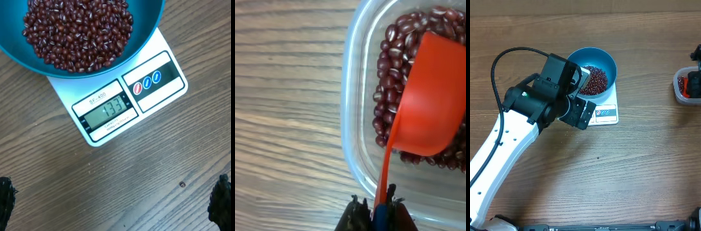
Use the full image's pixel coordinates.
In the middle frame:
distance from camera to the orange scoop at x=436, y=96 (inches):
5.2
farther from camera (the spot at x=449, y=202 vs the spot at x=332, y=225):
spot at x=332, y=225
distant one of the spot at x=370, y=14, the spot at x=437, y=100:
spot at x=370, y=14
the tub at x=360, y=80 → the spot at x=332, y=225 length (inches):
4.9
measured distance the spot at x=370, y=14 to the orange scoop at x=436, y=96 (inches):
3.1
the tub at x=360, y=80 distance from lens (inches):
7.4
